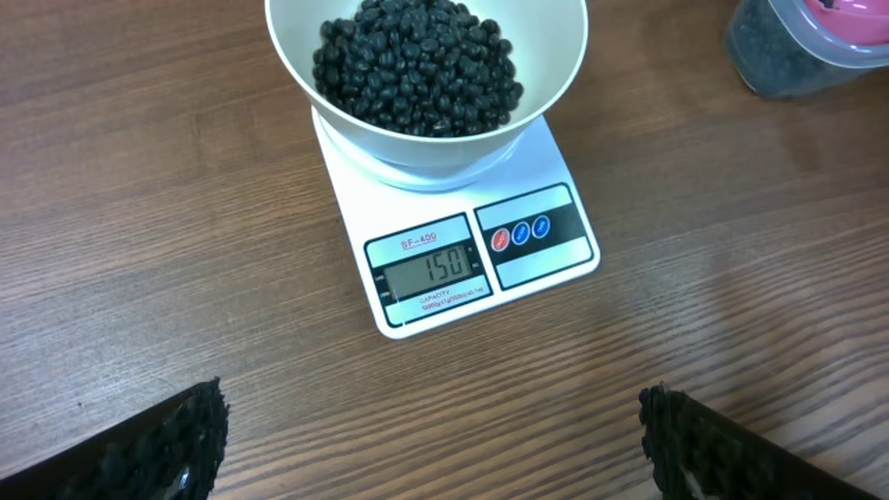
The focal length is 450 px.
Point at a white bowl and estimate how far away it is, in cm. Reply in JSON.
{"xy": [545, 27], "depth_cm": 27.5}
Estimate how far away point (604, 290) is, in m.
0.307
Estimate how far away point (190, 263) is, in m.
0.283
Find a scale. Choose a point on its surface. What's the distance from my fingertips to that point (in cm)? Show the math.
Where the fingertips would meet: at (440, 410), depth ~ 9.5 cm
Scale: at (470, 236), depth ~ 28.6 cm
Ahead = object depth - fingertip depth = 28.6 - 9.5 = 19.1 cm
Right of the fingertips ~ 1.7 cm
Down from the fingertips ~ -4.3 cm
Straight-line distance = sqrt(ahead**2 + right**2 + down**2) = sqrt(19.1**2 + 1.7**2 + (-4.3)**2) = 19.7 cm
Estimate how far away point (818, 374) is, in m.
0.306
